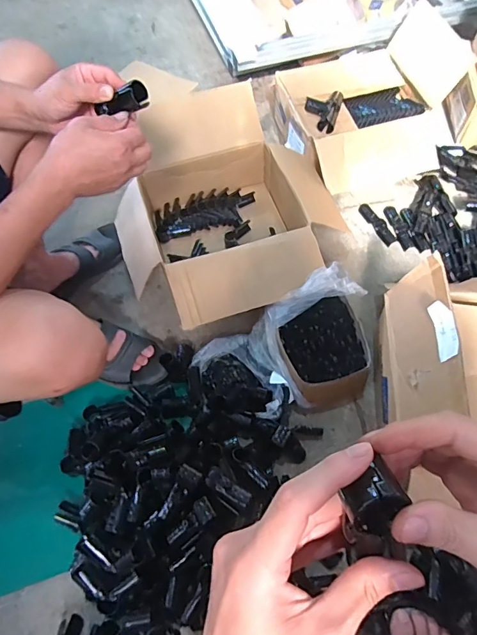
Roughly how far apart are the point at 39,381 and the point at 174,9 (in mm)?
1609

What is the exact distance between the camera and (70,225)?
44.11 inches

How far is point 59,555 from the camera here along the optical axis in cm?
72.8

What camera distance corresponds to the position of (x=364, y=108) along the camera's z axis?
1.088m

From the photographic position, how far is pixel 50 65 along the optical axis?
74.2 centimetres

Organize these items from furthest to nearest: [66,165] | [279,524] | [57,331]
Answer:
1. [66,165]
2. [57,331]
3. [279,524]

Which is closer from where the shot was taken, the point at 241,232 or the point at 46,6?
the point at 241,232

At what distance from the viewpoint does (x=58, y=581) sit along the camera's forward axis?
0.699 meters

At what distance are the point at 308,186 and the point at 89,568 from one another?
2.767 feet

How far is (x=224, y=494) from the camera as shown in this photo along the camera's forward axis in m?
0.643

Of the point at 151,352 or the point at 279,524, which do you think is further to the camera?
the point at 151,352

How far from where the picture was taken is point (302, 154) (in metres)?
1.066

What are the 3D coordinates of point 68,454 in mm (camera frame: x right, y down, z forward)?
(-302, 244, 772)

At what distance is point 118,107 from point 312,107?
647 millimetres

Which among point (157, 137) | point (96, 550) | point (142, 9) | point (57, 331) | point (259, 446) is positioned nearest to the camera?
point (57, 331)

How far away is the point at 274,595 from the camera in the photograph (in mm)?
212

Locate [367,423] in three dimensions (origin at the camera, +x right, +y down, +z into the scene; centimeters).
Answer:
(24.0, 19.7, 80.8)

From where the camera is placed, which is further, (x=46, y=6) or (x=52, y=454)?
(x=46, y=6)

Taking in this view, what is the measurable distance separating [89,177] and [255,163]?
1.929 feet

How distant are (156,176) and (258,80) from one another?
0.589m

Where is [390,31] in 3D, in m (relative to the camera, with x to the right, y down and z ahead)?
(0.419, -0.790, 1.198)

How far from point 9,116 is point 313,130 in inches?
26.26

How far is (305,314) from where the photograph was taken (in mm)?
867
